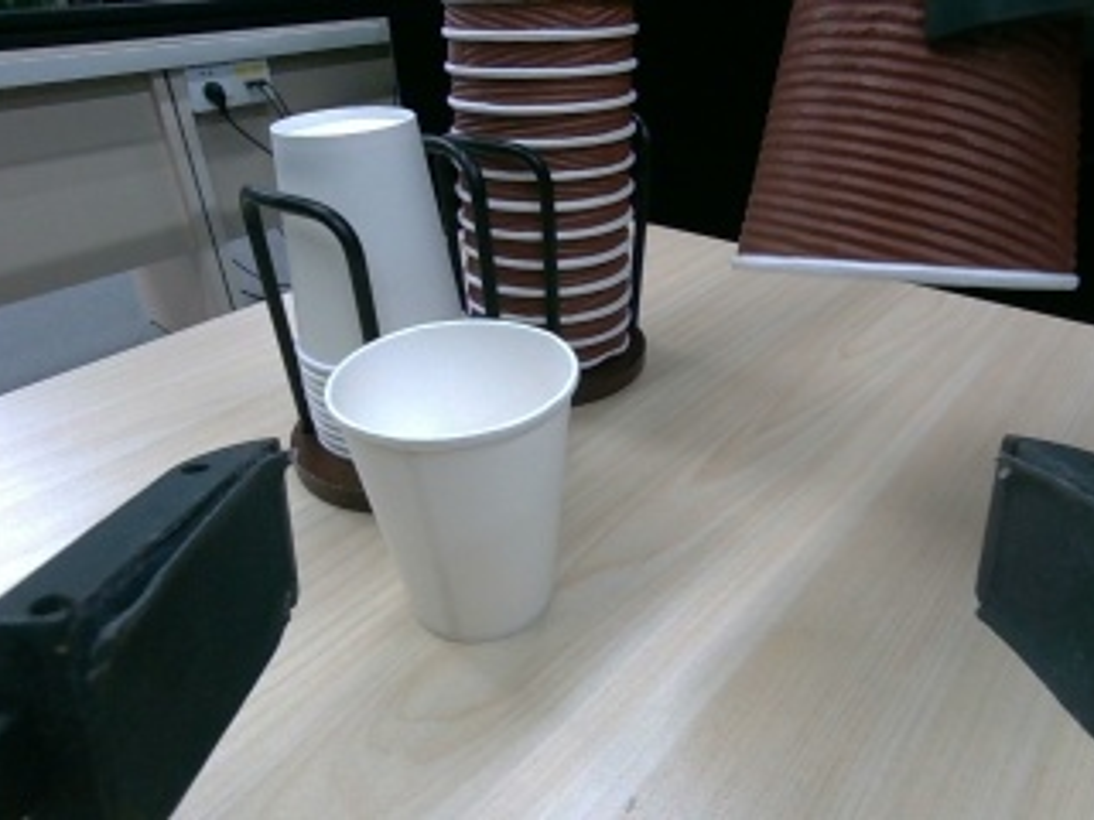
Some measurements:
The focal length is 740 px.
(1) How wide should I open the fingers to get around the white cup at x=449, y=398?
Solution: 6.0 centimeters
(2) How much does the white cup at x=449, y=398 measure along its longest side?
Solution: 10.7 centimeters
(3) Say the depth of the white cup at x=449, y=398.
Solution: 26.0 centimeters
